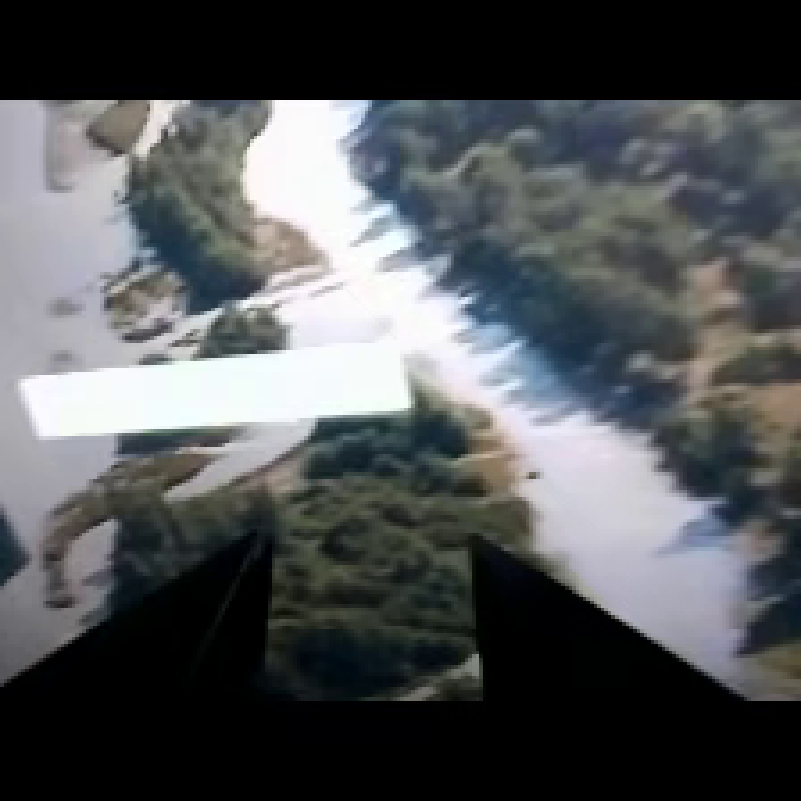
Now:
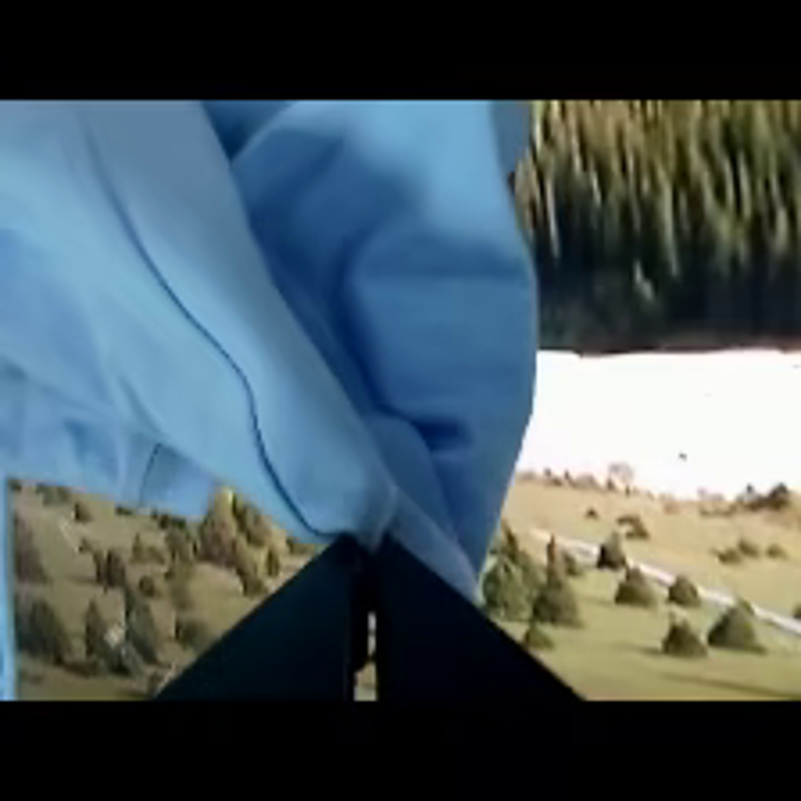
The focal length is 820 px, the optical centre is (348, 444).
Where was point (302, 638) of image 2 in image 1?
on the gripper
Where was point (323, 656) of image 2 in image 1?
on the gripper
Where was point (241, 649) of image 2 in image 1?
on the gripper
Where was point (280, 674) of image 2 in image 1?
on the gripper
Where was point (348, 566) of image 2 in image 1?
on the gripper
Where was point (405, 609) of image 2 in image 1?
on the gripper
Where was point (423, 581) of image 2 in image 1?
on the gripper
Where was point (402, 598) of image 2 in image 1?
on the gripper
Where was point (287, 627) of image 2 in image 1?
on the gripper
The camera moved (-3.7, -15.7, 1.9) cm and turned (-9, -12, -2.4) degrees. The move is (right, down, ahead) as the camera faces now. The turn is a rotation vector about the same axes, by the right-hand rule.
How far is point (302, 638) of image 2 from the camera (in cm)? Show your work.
In image 1: it moves with the camera, so can't triangulate
Depth by eye ~ 11.5 cm
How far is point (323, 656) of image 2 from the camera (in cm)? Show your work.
In image 1: it moves with the camera, so can't triangulate
Depth by eye ~ 11.1 cm
